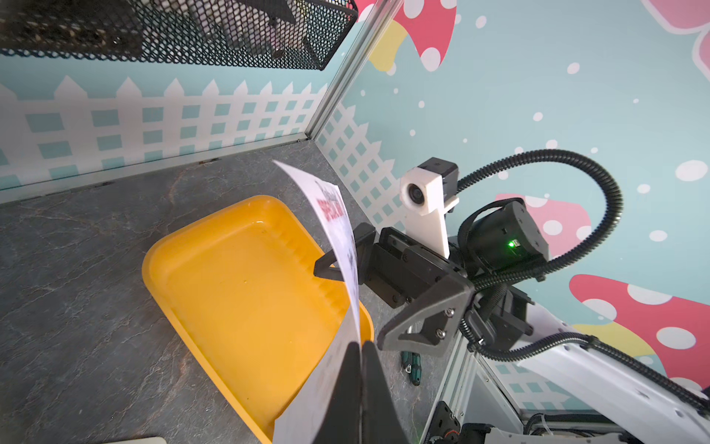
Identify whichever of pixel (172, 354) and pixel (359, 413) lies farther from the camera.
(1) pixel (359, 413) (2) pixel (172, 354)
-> 2
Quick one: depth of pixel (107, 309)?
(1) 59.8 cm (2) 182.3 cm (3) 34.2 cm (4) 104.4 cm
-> 3
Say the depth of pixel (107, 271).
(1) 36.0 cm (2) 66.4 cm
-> 1
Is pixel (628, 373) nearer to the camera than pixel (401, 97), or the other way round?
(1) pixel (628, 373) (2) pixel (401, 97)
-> 1
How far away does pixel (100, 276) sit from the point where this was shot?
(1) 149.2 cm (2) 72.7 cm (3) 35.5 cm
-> 3
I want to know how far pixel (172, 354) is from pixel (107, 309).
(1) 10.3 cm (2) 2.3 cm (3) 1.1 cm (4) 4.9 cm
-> 1
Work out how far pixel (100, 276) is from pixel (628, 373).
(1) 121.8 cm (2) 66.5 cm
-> 2
